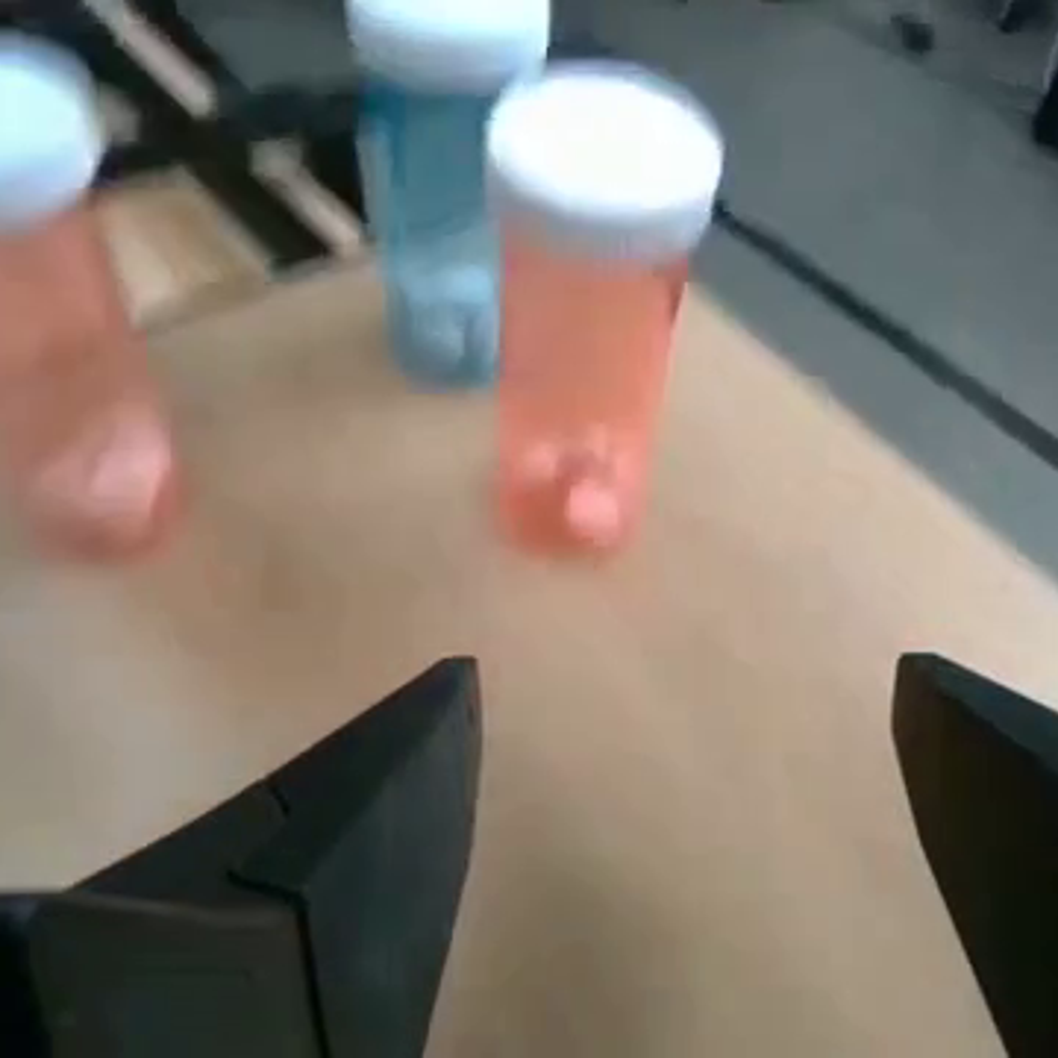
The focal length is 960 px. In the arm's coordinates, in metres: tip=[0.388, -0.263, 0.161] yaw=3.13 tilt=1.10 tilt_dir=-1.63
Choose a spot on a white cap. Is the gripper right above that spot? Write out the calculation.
White cap: at (603, 136)
Spot straight below the gripper: (678, 774)
Gap right in the image: about -0.017 m
Gap up in the image: about 0.042 m
Image right, in the arm's axes = (cos(yaw), sin(yaw)) = (cos(3.13), sin(3.13)) = (-1.000, 0.012)
Image up, in the arm's axes = (-sin(yaw), cos(yaw)) = (-0.012, -1.000)
Move = gap right * image right + gap up * image up = -0.017 * (-1.000, 0.012) + 0.042 * (-0.012, -1.000) = (0.016, -0.042) m
New position = tip + move = (0.388, -0.263) + (0.016, -0.042) = (0.404, -0.305) m
Length of the move = sqrt(0.016^2 + (-0.042)^2) = 0.045 m
Lined up (within 0.02 m)? 0.045 >= 0.02, so no
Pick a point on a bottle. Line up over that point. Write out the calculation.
Bottle: at (448, 48)
Spot straight below the gripper: (678, 774)
Gap right in the image: about -0.037 m
Gap up in the image: about 0.068 m
Image right, in the arm's axes = (cos(yaw), sin(yaw)) = (cos(3.13), sin(3.13)) = (-1.000, 0.012)
Image up, in the arm's axes = (-sin(yaw), cos(yaw)) = (-0.012, -1.000)
Move = gap right * image right + gap up * image up = -0.037 * (-1.000, 0.012) + 0.068 * (-0.012, -1.000) = (0.036, -0.068) m
New position = tip + move = (0.388, -0.263) + (0.036, -0.068) = (0.424, -0.331) m
Length of the move = sqrt(0.036^2 + (-0.068)^2) = 0.077 m
Lined up to begin with (within 0.02 m)? 0.077 >= 0.02, so no
